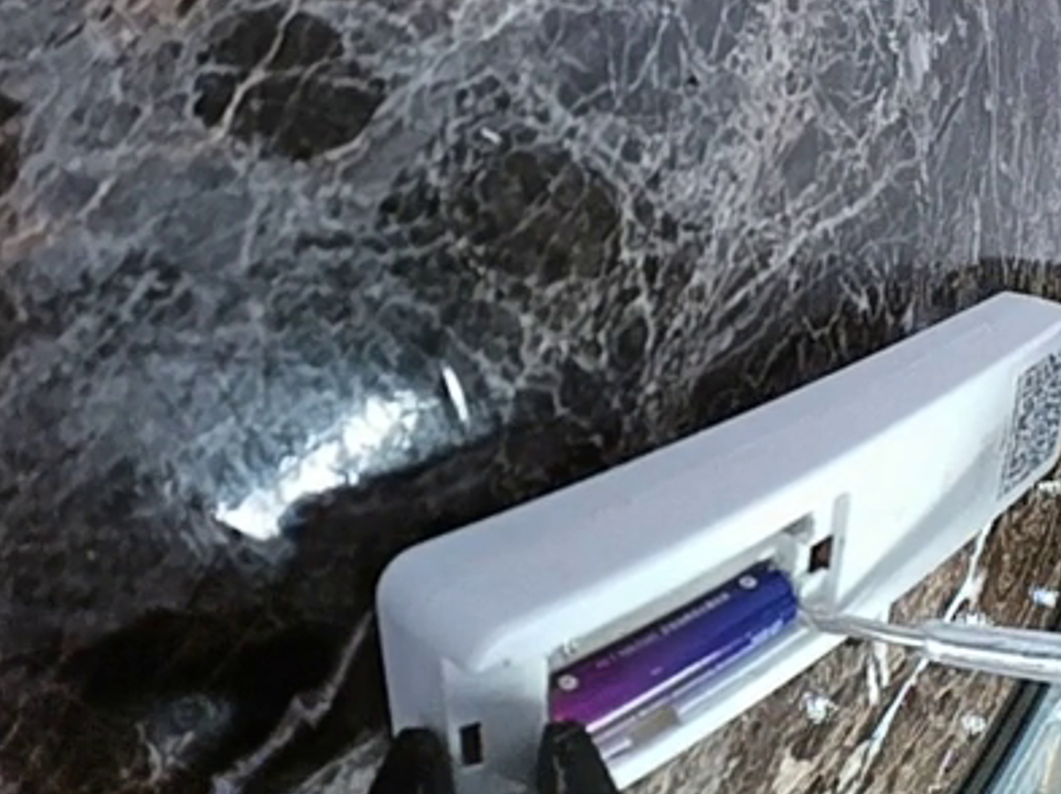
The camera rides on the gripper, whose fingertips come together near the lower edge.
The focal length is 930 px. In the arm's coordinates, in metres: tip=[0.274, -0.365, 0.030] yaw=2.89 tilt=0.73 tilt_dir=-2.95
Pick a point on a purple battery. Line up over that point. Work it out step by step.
Purple battery: pixel (749, 611)
Going straight down, the gripper lands at: (493, 762)
Gap right in the image ~ 0.037 m
Gap up in the image ~ 0.008 m
Image right, in the arm's axes = (cos(yaw), sin(yaw)) = (cos(2.89), sin(2.89)) = (-0.969, 0.249)
Image up, in the arm's axes = (-sin(yaw), cos(yaw)) = (-0.249, -0.969)
Move = gap right * image right + gap up * image up = 0.037 * (-0.969, 0.249) + 0.008 * (-0.249, -0.969) = (-0.038, 0.001) m
Target = tip + move = (0.274, -0.365) + (-0.038, 0.001) = (0.236, -0.364) m
Length of the move = sqrt((-0.038)**2 + 0.001**2) = 0.038 m
Lined up before the move (within 0.02 m)? 0.038 >= 0.02, so no
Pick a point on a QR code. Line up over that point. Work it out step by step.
QR code: pixel (1043, 390)
Going straight down, the gripper lands at: (493, 762)
Gap right in the image ~ 0.121 m
Gap up in the image ~ 0.022 m
Image right, in the arm's axes = (cos(yaw), sin(yaw)) = (cos(2.89), sin(2.89)) = (-0.969, 0.249)
Image up, in the arm's axes = (-sin(yaw), cos(yaw)) = (-0.249, -0.969)
Move = gap right * image right + gap up * image up = 0.121 * (-0.969, 0.249) + 0.022 * (-0.249, -0.969) = (-0.123, 0.009) m
Target = tip + move = (0.274, -0.365) + (-0.123, 0.009) = (0.151, -0.356) m
Length of the move = sqrt((-0.123)**2 + 0.009**2) = 0.123 m
Lined up before the move (within 0.02 m)? 0.123 >= 0.02, so no
